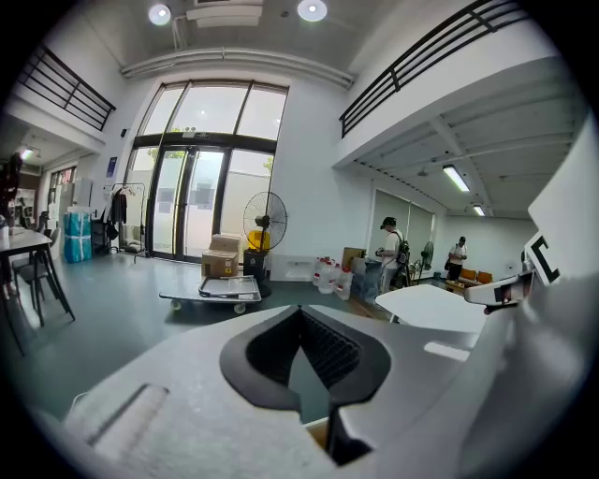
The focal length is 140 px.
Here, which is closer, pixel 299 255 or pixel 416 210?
pixel 299 255

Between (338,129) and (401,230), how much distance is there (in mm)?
3390

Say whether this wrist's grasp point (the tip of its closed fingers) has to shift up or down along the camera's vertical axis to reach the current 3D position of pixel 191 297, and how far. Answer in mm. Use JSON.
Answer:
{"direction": "down", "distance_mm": 589}

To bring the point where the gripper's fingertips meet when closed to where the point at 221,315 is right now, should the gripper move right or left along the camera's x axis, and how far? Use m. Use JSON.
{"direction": "left", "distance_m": 0.851}

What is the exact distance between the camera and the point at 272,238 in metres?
2.606

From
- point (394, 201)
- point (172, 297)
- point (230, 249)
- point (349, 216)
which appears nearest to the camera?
point (172, 297)

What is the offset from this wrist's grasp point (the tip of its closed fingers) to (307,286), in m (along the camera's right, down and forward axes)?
(0.150, 0.872, 2.401)

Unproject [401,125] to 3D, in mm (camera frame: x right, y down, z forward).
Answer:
(1231, -1326, 1202)

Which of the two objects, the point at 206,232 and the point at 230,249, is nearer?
the point at 230,249

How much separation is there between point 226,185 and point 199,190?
1.915 feet

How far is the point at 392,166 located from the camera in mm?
2732

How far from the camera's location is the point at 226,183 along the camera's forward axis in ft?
8.768

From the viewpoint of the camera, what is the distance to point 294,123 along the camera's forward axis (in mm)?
2595

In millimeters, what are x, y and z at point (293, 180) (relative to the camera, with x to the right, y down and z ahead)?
(-108, -1124, 2696)

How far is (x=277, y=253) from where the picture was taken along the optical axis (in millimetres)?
2705

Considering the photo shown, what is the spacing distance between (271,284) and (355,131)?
3097 millimetres

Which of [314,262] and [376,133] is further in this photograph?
[314,262]

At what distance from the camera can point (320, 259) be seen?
2605 millimetres

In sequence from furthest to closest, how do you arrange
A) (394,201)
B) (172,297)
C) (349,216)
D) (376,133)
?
(394,201), (349,216), (376,133), (172,297)

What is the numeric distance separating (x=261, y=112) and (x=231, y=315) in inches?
157.02

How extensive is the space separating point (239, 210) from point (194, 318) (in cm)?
217.0

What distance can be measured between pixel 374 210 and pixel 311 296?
2708 millimetres

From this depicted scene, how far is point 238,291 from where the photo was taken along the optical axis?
153.0 centimetres

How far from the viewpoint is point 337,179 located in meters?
2.939

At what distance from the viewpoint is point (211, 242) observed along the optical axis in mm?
2221

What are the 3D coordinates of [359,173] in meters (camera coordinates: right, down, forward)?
(1.467, -1.520, 3.088)

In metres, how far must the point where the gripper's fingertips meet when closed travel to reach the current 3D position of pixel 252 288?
1.777
